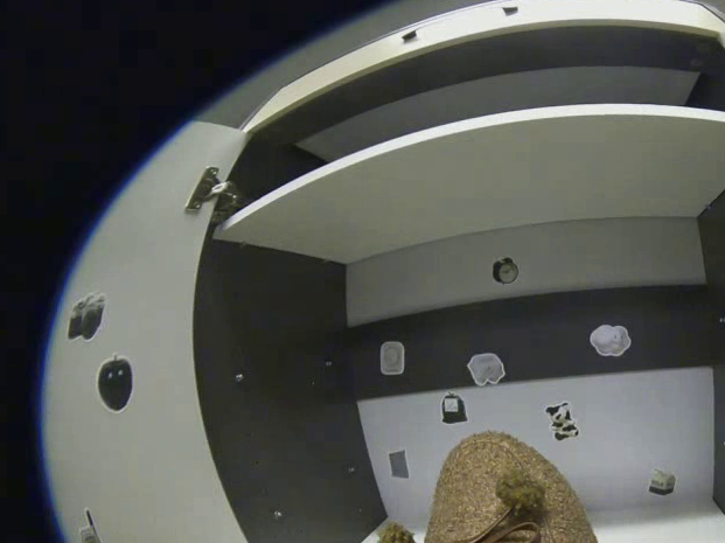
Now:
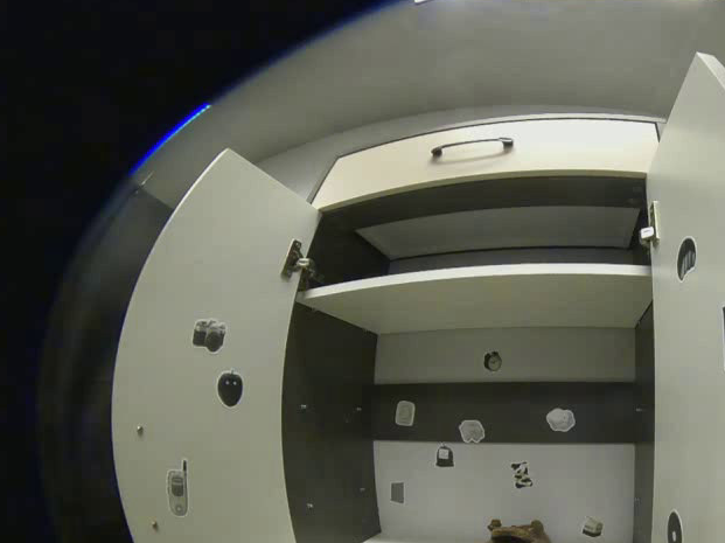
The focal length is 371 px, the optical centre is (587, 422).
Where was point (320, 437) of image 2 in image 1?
[277, 412]
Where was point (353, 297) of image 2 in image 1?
[291, 206]
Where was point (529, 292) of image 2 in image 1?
[555, 155]
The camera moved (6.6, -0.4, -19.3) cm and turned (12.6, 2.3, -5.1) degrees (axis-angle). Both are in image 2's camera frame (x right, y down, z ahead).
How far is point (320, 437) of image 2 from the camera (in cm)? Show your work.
In image 1: (277, 412)
Lens distortion: too large to triangulate
Depth ≈ 49.5 cm
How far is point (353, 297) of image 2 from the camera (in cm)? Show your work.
In image 1: (291, 206)
Lens distortion: too large to triangulate
Depth ≈ 44.3 cm
